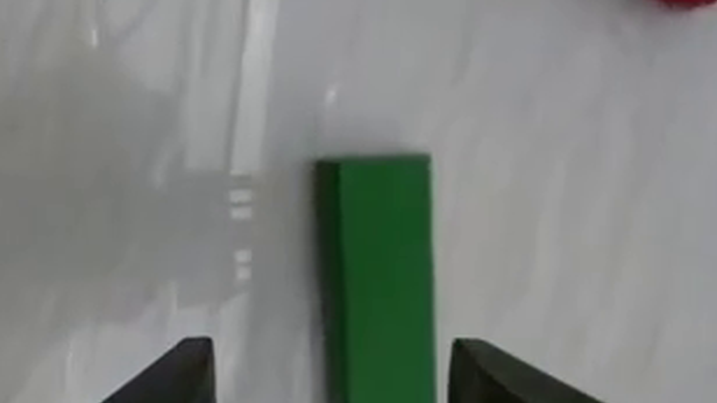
Input: Estimate the distance between the camera and the spot at (x=322, y=331).
a. 69 millimeters b. 117 millimeters c. 41 millimeters d. 198 millimeters
Output: d
Input: Tell me which of the spot at (x=478, y=383) and the spot at (x=431, y=26) is more distant from the lens.
a. the spot at (x=431, y=26) b. the spot at (x=478, y=383)
Output: a
Input: Estimate the camera's range to the spot at (x=618, y=43).
a. 408 millimeters b. 746 millimeters c. 223 millimeters
Output: c
Input: Tell me the distance between the camera and the spot at (x=466, y=376).
a. 57 millimeters b. 172 millimeters c. 33 millimeters d. 99 millimeters
Output: d
Input: need distance the spot at (x=431, y=26) to the spot at (x=322, y=331)
a. 83 millimeters b. 146 millimeters
Output: a
Input: Tell me the distance between the camera and the spot at (x=557, y=243).
a. 106 millimeters b. 154 millimeters c. 73 millimeters d. 223 millimeters
Output: d
Input: How far back from the lens is the spot at (x=217, y=38)?
a. 396 millimeters b. 84 millimeters c. 182 millimeters d. 39 millimeters
Output: c
